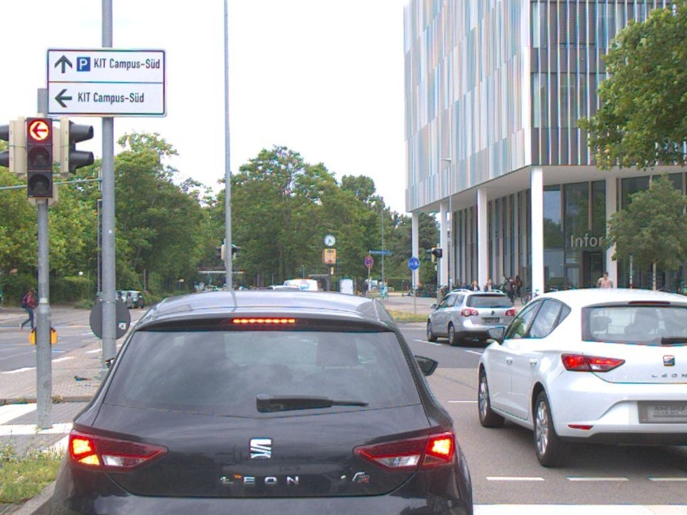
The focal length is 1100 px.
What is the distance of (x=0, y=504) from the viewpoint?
22.7 ft

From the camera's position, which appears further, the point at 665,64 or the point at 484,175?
the point at 484,175

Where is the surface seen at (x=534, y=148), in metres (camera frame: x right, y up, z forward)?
(11.52, 6.25, 66.72)

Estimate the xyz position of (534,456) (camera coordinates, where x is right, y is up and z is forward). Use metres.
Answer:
(1.69, -1.68, 9.75)

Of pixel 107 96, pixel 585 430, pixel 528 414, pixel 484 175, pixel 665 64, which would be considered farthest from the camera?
pixel 484 175

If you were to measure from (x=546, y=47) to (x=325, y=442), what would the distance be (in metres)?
65.3

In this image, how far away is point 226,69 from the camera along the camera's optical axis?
42.4 meters

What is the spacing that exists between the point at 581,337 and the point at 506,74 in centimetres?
6365

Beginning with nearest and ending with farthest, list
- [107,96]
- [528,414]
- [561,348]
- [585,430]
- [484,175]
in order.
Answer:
1. [585,430]
2. [561,348]
3. [528,414]
4. [107,96]
5. [484,175]

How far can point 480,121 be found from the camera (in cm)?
7798

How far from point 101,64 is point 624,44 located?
37.3 ft

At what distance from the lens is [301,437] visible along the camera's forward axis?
4.03 meters

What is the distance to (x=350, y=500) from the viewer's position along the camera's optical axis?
3998 millimetres

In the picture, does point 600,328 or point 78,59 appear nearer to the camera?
point 600,328

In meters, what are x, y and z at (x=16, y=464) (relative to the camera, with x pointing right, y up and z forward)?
(-2.46, -1.49, 8.21)

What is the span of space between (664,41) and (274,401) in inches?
751

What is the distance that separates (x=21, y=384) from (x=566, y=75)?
2112 inches

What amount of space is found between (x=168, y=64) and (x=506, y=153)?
185 ft

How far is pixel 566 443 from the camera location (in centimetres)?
868

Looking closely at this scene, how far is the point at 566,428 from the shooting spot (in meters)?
8.74

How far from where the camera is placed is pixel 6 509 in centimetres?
678

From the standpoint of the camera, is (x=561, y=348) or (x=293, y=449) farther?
(x=561, y=348)

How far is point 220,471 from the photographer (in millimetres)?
4004
